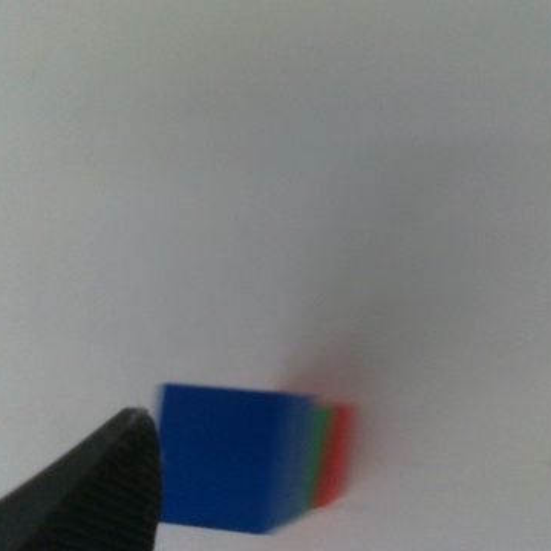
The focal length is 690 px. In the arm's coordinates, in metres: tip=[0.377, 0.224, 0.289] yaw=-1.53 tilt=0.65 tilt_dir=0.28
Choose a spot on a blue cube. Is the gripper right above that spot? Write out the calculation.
Blue cube: at (236, 449)
Going straight down, the gripper lands at: (427, 473)
Offset right in the image ≈ -0.067 m
Offset up in the image ≈ 0.008 m
Image right, in the arm's axes = (cos(yaw), sin(yaw)) = (cos(-1.53), sin(-1.53)) = (0.041, -0.999)
Image up, in the arm's axes = (-sin(yaw), cos(yaw)) = (0.999, 0.041)
Move = offset right × image right + offset up × image up = -0.067 × (0.041, -0.999) + 0.008 × (0.999, 0.041) = (0.005, 0.067) m
New position = tip + move = (0.377, 0.224) + (0.005, 0.067) = (0.382, 0.291) m
Length of the move = √(0.005² + 0.067²) = 0.067 m
Lined up (within 0.02 m)? 0.067 ≥ 0.02, so no
